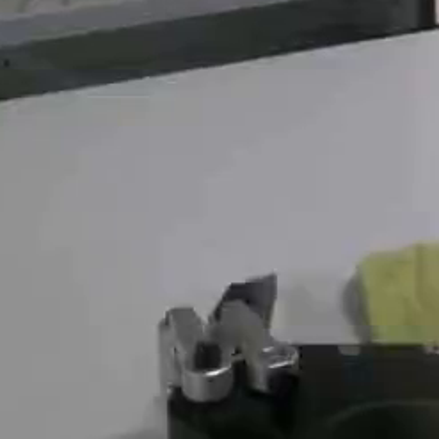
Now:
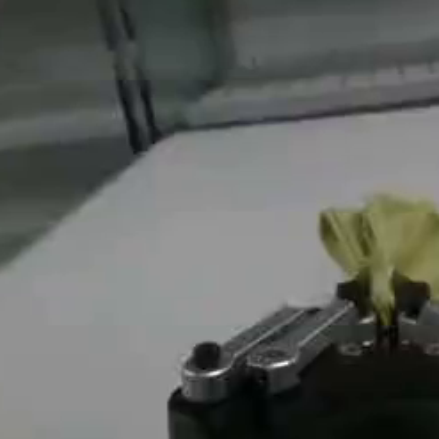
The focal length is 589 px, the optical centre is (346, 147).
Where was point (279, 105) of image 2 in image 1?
[16, 28]
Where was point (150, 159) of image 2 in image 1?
out of view
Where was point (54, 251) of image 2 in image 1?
out of view
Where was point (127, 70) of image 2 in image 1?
out of view
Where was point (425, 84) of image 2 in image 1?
out of view
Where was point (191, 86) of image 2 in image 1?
out of view
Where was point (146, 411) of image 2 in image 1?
out of view
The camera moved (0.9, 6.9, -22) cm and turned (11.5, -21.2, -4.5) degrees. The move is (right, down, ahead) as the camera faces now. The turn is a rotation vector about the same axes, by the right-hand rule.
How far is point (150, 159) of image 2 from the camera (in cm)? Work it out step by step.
Same point in image 1: out of view, so can't triangulate
Estimated depth ≈ 61.0 cm
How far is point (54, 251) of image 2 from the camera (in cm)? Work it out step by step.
Same point in image 1: out of view, so can't triangulate
Estimated depth ≈ 41.5 cm
